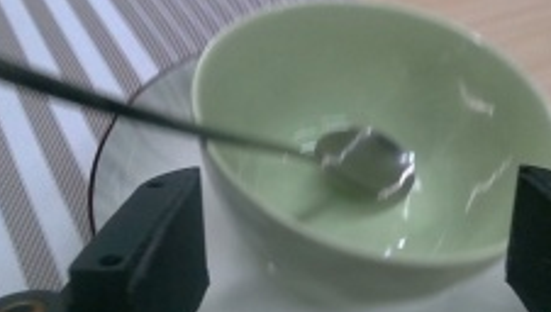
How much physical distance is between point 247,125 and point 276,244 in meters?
0.066

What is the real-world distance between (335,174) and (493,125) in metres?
0.066

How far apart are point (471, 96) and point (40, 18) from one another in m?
0.239

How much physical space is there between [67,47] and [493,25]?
0.272 meters

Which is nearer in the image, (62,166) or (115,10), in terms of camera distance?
(62,166)

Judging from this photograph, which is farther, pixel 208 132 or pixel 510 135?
pixel 510 135

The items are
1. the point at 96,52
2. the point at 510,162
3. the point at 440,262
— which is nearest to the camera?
the point at 440,262

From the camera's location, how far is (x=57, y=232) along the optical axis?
212 millimetres

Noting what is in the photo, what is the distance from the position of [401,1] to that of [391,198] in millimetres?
193

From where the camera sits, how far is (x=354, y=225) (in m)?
0.221

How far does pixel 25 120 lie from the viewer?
0.251 metres

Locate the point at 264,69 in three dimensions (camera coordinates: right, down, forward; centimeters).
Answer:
(-0.4, -3.3, 20.4)

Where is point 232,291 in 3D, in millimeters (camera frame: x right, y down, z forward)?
(-16, 51, 200)

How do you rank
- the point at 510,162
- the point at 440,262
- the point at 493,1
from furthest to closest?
the point at 493,1 → the point at 510,162 → the point at 440,262

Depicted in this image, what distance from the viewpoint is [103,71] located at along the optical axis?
281mm

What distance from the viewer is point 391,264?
131 millimetres

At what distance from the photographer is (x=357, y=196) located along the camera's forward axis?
22.8cm

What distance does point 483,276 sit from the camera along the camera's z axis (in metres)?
0.201

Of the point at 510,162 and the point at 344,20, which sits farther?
the point at 344,20

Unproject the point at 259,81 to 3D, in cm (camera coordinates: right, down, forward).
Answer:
(-0.6, -2.8, 20.4)

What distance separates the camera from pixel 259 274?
8.09 inches

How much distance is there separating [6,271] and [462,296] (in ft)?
0.558

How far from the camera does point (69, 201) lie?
22.3 centimetres
